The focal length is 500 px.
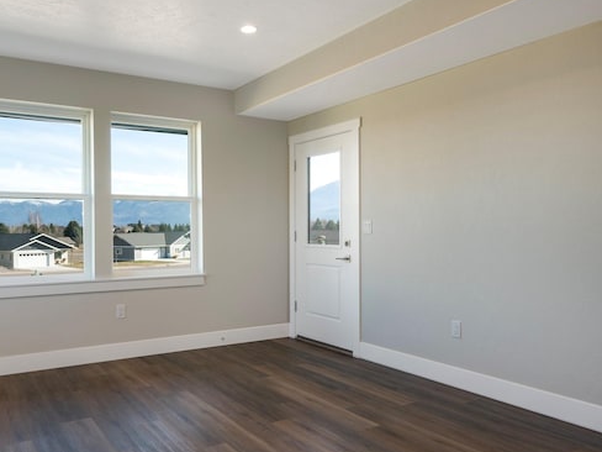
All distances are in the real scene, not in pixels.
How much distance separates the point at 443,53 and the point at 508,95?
522mm

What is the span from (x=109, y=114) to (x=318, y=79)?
194cm

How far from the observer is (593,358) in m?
3.02

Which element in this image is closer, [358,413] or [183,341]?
[358,413]

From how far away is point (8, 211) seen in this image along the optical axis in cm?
408

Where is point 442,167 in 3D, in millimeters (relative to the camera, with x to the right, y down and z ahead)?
(1070, -446, 3901)

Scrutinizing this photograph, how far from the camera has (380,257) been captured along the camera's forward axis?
4.40 metres

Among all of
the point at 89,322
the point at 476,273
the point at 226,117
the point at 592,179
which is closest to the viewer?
the point at 592,179

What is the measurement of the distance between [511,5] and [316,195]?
2777 mm

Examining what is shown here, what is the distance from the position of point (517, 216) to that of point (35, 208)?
381cm

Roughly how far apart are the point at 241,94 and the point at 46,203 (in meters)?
2.14

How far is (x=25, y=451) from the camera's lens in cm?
257

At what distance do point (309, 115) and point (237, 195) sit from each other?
1.11m

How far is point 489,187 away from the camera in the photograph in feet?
11.7

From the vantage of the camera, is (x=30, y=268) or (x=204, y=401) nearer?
(x=204, y=401)

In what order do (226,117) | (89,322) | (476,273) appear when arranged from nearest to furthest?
(476,273), (89,322), (226,117)

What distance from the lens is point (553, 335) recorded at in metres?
3.21

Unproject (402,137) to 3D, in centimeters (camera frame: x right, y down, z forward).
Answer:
(84, -73, 422)

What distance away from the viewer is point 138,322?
4.58 m

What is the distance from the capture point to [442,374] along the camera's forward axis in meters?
3.85

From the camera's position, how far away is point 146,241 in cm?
478

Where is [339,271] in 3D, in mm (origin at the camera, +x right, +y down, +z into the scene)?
(368, 433, 4843)

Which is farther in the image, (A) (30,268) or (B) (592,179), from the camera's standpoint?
(A) (30,268)
